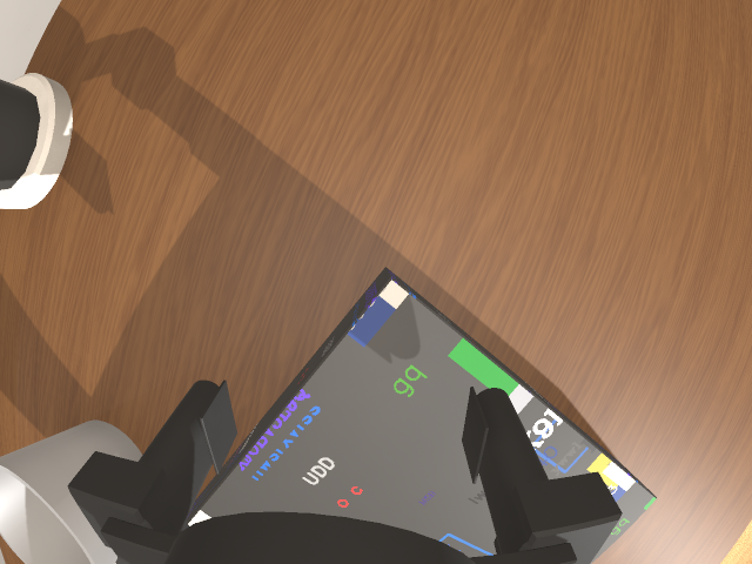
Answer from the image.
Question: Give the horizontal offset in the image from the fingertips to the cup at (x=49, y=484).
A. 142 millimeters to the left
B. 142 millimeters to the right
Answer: A.

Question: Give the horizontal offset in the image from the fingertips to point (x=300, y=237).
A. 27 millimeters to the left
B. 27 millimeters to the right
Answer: A.

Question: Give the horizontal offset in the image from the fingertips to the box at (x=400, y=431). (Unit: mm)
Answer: 19 millimeters to the right.

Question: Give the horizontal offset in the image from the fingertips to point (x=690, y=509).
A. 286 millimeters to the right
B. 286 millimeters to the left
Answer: A.

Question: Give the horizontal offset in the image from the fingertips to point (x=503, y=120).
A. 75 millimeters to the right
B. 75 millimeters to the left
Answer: A.

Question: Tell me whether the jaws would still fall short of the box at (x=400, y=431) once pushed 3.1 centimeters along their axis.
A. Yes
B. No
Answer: B.

